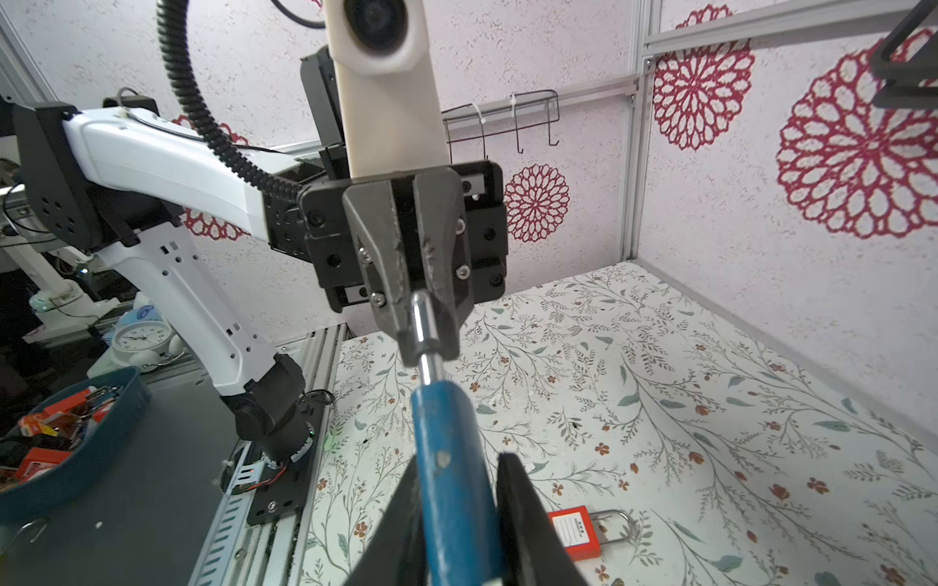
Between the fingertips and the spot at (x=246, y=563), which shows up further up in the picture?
the fingertips
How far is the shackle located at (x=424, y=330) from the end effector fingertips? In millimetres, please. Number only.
40
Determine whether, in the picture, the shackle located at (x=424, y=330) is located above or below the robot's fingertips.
above
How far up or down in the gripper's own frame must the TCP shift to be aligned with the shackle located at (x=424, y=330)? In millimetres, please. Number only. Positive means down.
-36
